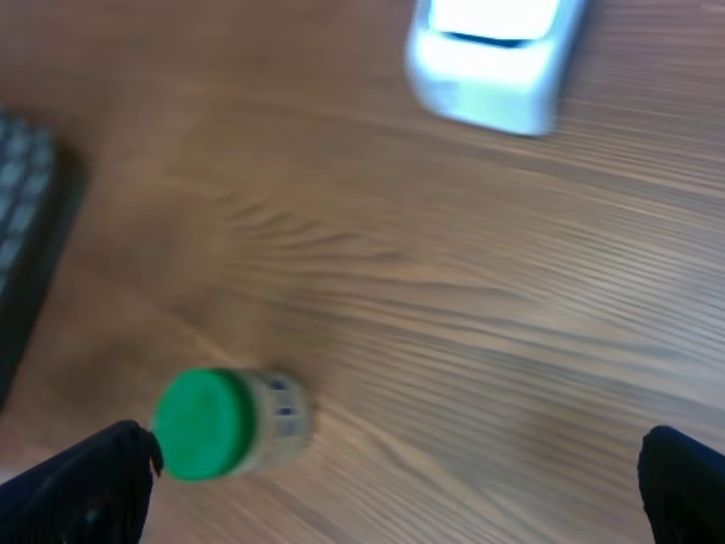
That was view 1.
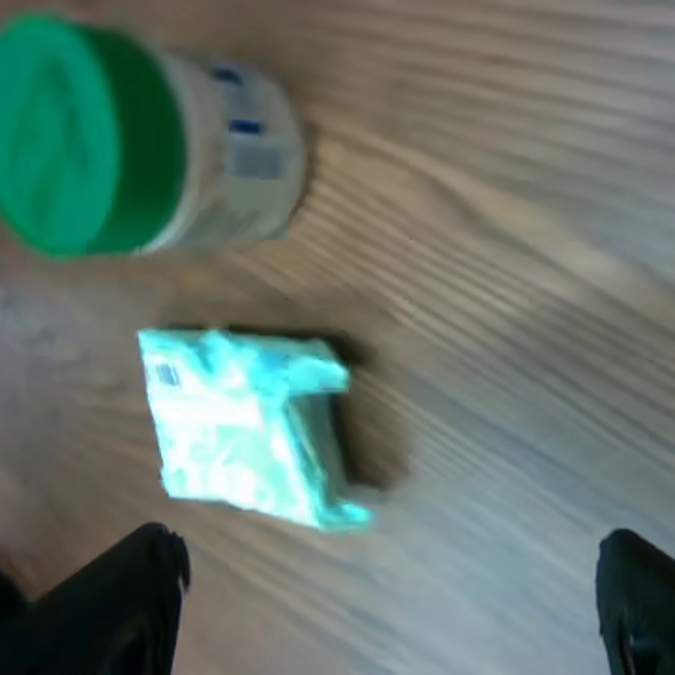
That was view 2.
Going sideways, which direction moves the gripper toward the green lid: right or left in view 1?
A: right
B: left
B

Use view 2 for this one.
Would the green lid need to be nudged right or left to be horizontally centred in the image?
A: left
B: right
B

